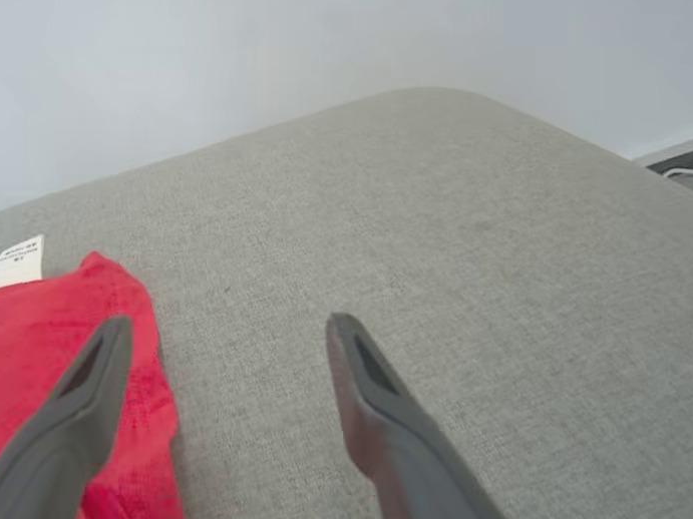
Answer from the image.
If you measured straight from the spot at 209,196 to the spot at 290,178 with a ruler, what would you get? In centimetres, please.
It's about 5.4 centimetres.

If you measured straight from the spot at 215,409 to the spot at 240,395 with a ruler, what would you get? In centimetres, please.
It's about 1.1 centimetres.

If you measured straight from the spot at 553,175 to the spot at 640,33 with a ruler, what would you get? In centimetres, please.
It's about 51.7 centimetres.

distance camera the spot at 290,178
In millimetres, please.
It's 321 millimetres away.

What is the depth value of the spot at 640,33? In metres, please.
I'd say 0.689 metres.

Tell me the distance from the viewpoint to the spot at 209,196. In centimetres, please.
31.2 centimetres.

